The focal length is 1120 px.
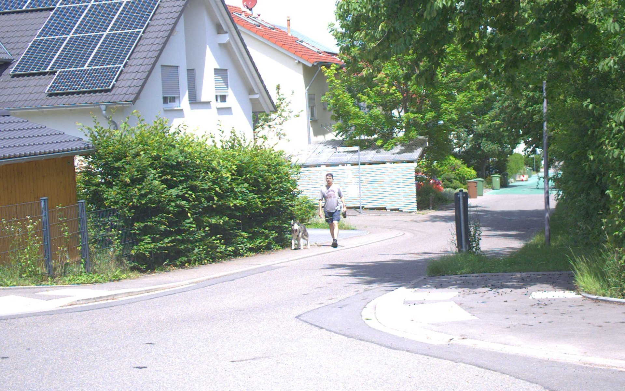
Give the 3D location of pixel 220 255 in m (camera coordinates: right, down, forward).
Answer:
(-1.74, 1.22, 21.50)

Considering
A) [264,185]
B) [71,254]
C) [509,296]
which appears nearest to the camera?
[509,296]

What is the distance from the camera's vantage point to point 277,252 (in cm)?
2479

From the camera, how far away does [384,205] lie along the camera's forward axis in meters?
47.6

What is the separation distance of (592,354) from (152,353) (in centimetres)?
355

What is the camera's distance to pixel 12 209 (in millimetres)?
16350

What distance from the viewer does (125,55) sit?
2889 centimetres

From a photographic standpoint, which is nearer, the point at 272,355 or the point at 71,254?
the point at 272,355

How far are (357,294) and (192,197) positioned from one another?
21.1 ft

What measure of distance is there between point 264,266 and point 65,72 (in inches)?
443

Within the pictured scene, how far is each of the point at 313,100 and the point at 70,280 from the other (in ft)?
118

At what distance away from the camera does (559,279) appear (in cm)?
1507

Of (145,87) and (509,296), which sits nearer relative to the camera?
(509,296)

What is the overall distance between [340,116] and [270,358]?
47.3 meters

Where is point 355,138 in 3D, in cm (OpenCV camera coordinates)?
(209, -242, 5153)

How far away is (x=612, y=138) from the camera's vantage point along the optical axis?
12442 mm

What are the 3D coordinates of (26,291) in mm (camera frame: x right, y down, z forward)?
(-3602, 1252, 14154)

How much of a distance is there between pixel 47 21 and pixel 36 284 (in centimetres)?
1828

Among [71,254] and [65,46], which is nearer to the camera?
[71,254]

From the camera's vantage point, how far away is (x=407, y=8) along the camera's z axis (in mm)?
15470

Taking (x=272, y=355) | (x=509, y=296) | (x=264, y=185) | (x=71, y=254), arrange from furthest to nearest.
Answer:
(x=264, y=185) > (x=71, y=254) > (x=509, y=296) > (x=272, y=355)

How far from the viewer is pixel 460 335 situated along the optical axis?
9811 mm

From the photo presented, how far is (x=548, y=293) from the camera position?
13309 millimetres
